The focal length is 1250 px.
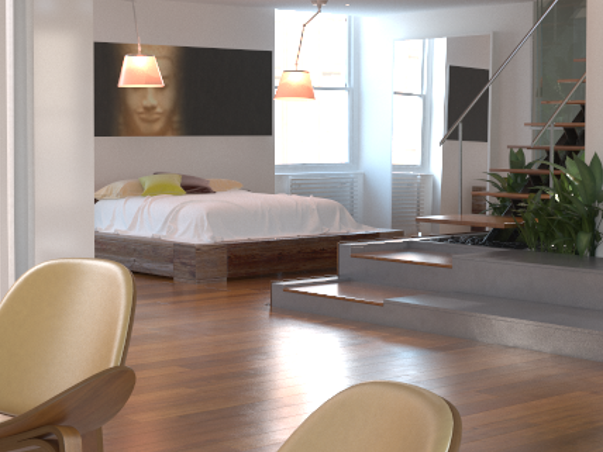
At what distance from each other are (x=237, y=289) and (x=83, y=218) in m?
2.13

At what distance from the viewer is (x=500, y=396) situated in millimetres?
5402

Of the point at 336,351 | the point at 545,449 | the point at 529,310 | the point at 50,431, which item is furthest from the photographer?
the point at 529,310

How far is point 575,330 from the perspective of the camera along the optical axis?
632cm

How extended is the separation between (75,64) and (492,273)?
8.93 feet

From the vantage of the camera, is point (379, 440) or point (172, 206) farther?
point (172, 206)

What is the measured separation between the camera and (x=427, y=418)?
6.05 feet

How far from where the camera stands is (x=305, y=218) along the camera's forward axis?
1025 centimetres

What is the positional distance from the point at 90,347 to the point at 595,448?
1.93 metres

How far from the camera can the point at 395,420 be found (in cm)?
194

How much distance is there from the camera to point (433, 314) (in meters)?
7.02

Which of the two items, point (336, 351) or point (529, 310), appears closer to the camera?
point (336, 351)

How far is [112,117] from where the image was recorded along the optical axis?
37.0 ft

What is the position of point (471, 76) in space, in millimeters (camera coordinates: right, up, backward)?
(1664, 1470, -12333)

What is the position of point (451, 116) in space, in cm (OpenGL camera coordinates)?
(149, 110, -1254)

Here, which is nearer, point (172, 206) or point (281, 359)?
point (281, 359)

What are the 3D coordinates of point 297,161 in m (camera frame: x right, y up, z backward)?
(-0.04, 0.68, -13.16)

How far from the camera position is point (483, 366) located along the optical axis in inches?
239

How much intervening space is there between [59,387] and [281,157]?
371 inches

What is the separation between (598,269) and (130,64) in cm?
404

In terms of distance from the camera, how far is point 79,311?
3770 millimetres

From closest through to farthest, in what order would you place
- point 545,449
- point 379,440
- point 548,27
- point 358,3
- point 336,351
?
point 379,440 → point 545,449 → point 336,351 → point 548,27 → point 358,3

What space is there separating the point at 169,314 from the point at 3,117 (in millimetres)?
1738
